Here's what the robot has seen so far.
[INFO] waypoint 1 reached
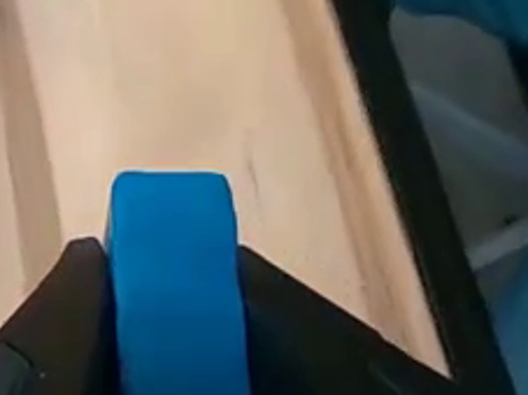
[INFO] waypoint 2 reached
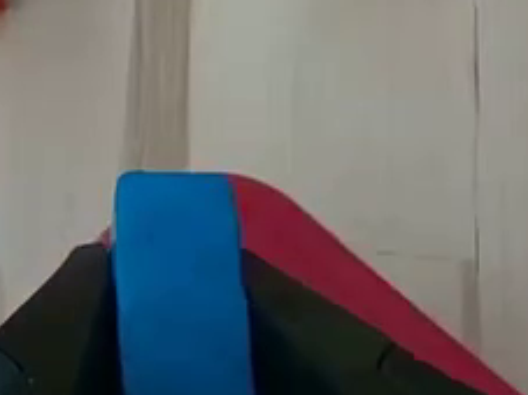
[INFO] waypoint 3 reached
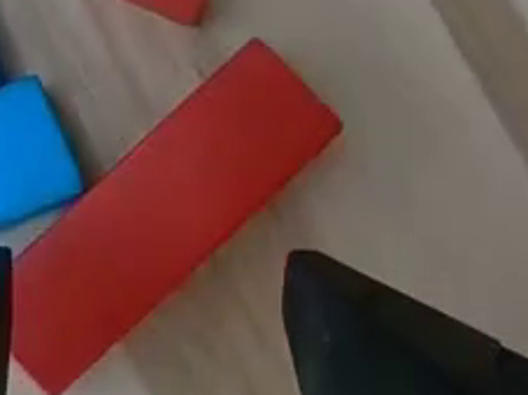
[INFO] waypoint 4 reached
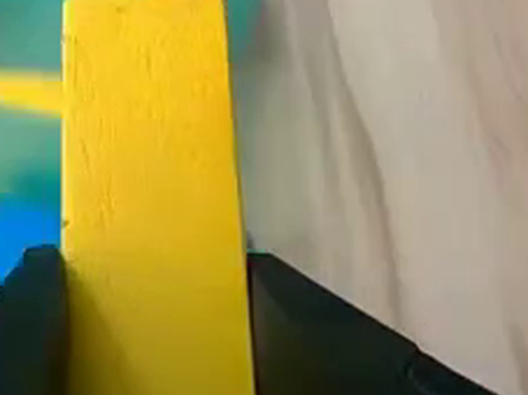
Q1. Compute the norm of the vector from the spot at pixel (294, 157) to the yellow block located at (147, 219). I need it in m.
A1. 0.133 m

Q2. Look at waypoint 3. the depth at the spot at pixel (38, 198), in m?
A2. 0.137 m

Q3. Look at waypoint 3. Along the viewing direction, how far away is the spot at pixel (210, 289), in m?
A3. 0.157 m

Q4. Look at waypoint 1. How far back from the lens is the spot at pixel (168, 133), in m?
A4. 0.286 m

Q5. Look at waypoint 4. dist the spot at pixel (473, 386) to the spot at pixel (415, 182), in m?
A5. 0.156 m

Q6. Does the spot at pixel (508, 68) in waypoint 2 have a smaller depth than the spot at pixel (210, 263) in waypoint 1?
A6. no

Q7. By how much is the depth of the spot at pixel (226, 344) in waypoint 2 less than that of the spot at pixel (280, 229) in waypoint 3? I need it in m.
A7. 0.075 m

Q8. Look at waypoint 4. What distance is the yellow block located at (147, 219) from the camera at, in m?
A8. 0.101 m

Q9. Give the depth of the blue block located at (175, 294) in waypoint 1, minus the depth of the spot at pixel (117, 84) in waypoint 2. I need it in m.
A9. -0.096 m

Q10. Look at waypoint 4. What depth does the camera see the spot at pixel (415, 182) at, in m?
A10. 0.225 m

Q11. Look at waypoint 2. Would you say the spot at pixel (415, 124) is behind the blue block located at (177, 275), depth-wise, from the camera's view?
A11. yes

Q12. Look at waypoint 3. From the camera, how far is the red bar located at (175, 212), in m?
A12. 0.142 m

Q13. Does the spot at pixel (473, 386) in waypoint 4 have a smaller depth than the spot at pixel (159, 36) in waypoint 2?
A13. yes

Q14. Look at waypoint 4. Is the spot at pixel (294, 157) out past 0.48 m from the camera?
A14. no

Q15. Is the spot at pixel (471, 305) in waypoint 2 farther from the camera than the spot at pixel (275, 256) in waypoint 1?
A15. no

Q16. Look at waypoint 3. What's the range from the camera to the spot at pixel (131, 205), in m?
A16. 0.140 m

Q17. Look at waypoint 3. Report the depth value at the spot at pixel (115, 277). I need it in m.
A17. 0.138 m

